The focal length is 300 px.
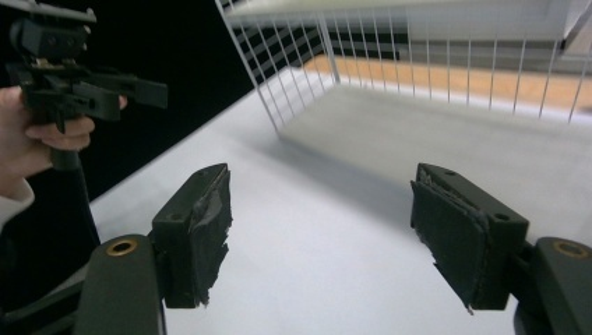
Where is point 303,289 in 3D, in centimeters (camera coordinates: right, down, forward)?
(0.8, 11.9, 29.3)

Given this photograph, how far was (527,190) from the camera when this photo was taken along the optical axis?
0.275 meters

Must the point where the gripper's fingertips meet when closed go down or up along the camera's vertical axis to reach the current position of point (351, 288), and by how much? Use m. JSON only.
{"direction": "down", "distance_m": 0.105}

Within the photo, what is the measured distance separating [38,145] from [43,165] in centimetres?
2.5

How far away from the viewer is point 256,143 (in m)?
0.513

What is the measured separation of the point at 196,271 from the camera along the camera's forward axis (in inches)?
2.84

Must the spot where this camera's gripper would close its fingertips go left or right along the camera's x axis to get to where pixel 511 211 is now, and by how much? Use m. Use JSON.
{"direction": "right", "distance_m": 0.041}

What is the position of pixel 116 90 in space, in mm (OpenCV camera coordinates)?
(-188, -81, 316)

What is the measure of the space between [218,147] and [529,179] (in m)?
0.445

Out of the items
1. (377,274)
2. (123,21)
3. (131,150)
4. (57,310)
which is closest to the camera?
(57,310)

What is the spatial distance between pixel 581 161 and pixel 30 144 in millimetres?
549

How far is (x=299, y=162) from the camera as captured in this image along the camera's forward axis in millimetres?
438

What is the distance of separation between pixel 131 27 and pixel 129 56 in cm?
8.5

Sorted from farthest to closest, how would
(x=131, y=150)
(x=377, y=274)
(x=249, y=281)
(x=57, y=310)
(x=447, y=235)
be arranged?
(x=131, y=150) → (x=249, y=281) → (x=377, y=274) → (x=447, y=235) → (x=57, y=310)

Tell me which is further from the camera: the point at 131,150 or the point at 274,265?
the point at 131,150

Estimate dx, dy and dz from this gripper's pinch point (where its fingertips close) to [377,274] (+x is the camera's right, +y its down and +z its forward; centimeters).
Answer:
(6.7, 9.2, 16.7)

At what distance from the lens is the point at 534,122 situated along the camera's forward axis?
331 mm

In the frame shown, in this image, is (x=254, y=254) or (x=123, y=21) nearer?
(x=254, y=254)

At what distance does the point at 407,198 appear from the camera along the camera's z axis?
329 mm

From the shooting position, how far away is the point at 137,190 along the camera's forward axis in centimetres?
52.8

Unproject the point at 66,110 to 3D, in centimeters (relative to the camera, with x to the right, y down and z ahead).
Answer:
(-21.9, -5.4, 28.8)

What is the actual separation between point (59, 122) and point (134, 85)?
78 mm

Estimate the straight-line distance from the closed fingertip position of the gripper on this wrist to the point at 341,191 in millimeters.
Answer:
262

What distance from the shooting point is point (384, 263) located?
0.285m

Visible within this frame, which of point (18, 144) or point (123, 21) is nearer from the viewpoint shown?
point (18, 144)

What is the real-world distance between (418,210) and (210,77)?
3.427 ft

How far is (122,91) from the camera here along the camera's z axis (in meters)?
0.318
